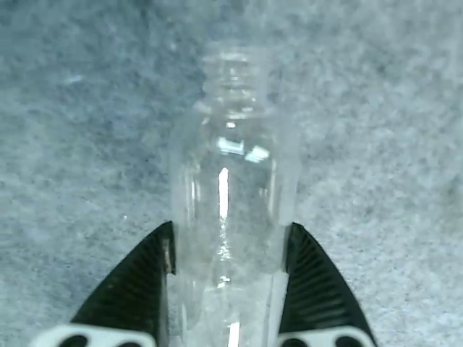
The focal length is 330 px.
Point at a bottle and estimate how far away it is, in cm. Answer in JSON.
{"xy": [235, 158], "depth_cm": 11.6}
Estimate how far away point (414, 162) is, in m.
0.121
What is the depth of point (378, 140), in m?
0.118
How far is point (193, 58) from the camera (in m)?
0.108
